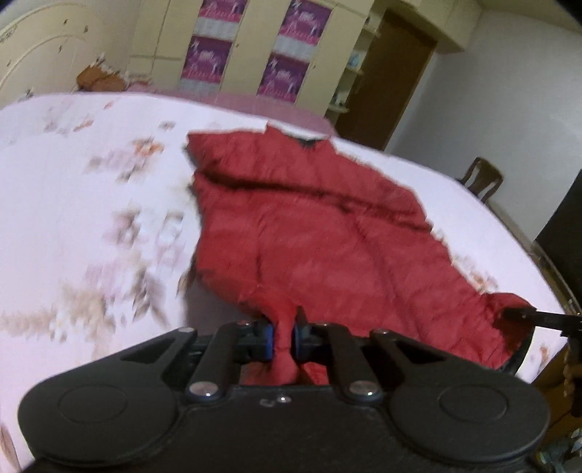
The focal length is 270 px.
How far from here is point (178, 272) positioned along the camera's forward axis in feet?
0.727

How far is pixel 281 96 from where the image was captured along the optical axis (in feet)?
7.222

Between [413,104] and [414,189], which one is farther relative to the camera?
[413,104]

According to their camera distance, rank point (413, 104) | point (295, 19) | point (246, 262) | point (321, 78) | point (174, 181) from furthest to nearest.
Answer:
point (413, 104) > point (321, 78) > point (295, 19) > point (174, 181) > point (246, 262)

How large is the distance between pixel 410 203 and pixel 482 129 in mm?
2354

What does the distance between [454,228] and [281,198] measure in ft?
1.560

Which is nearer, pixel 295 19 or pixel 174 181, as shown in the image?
pixel 174 181

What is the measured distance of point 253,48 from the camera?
6.044ft

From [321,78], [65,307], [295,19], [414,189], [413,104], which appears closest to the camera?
[65,307]

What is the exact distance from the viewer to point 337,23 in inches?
68.58

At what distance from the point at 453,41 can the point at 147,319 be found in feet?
11.302

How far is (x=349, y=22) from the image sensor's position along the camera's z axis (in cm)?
173.9

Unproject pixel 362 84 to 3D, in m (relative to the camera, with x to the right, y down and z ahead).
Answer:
(0.851, -1.818, 2.565)

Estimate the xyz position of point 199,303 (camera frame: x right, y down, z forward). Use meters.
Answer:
(-0.068, 0.044, 0.206)

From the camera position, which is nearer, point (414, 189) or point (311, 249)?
point (311, 249)

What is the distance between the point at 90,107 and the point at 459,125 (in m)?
2.960

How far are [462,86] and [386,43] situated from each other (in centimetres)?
94.5

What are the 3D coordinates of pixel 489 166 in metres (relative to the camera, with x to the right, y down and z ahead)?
(1.774, -0.711, 1.806)

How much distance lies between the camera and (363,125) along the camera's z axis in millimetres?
2939

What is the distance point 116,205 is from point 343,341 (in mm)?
274

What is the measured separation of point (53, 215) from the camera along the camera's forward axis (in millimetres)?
206

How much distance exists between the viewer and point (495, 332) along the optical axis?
0.272m

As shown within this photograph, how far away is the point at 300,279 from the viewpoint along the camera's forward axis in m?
0.245
